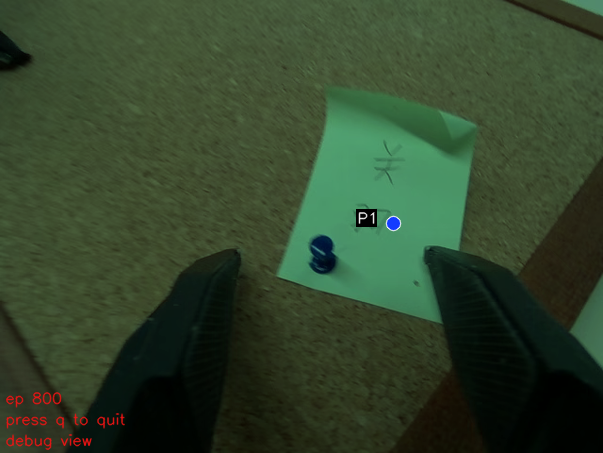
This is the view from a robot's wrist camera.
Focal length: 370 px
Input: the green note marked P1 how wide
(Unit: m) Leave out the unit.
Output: 0.053
